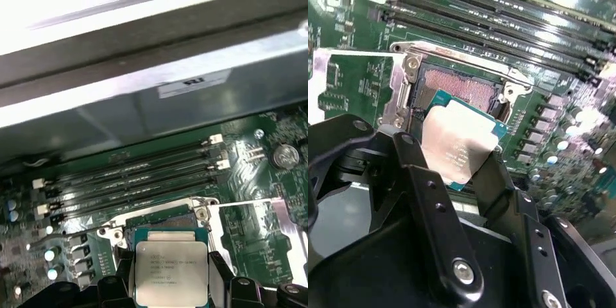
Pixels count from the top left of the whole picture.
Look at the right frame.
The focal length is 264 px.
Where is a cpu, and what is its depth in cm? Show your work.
Location: (458, 147)
Endpoints: (423, 125), (485, 160)
Size in pixels = √((485 - 423)² + (160 - 125)²) = 71 px
True size ≈ 4.2 cm
Distance = focal length × true size / size in pixels = 264 × 4.2 / 71 = 15.6 cm
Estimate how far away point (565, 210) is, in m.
0.26
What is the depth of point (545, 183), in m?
0.24
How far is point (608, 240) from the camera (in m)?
0.21
